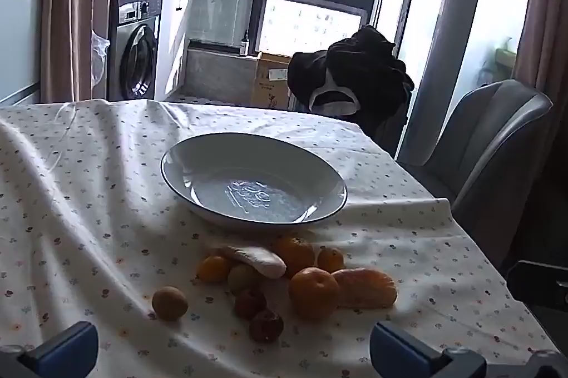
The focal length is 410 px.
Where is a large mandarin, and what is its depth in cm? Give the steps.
Pixel: (313, 292)
Edge pixels: (306, 269), (323, 318)
Size in the image = √((323 − 306)² + (318 − 269)²) = 52 px
Physical size ≈ 4.3 cm
Distance = focal length × physical size / size in the image = 410 × 4.3 / 52 = 33.9 cm
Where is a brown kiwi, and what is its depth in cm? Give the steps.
Pixel: (169, 303)
Edge pixels: (164, 287), (175, 321)
Size in the image = √((175 − 164)² + (321 − 287)²) = 36 px
Physical size ≈ 2.8 cm
Distance = focal length × physical size / size in the image = 410 × 2.8 / 36 = 31.9 cm
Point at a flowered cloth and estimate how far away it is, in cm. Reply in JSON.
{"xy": [29, 212], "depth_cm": 39.4}
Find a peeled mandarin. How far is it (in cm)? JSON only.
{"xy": [366, 288], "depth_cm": 35.6}
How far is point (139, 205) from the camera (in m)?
0.427
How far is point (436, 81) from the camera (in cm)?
132.2
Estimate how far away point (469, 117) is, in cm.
122.5
